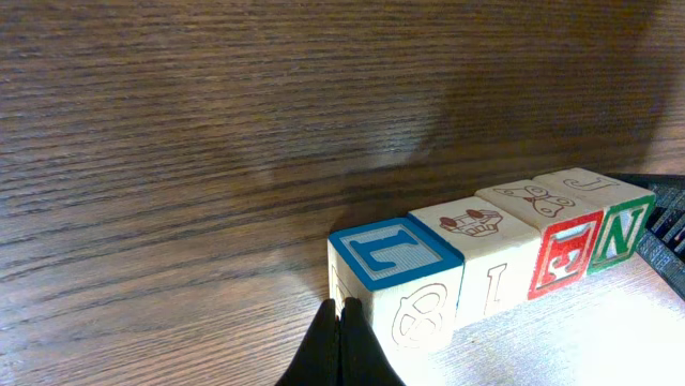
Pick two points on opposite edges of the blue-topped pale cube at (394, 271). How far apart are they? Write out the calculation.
True size ≈ 4.0 cm
Opposite edges: (393, 349), (396, 219)
Apparent size = sqrt((396 - 393)^2 + (349 - 219)^2) = 130 px
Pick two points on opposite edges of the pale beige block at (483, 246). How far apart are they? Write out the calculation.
True size ≈ 3.8 cm
Opposite edges: (464, 200), (509, 308)
Apparent size = sqrt((509 - 464)^2 + (308 - 200)^2) = 117 px
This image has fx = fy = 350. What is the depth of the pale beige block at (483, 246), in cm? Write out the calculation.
Distance = focal length * true size / apparent size = 350 * 3.8 / 117 = 11.4 cm
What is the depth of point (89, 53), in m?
0.071
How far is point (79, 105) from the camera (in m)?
0.074
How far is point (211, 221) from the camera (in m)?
0.095
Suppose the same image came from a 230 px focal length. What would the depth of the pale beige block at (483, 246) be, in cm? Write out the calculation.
Distance = focal length * true size / apparent size = 230 * 3.8 / 117 = 7.5 cm
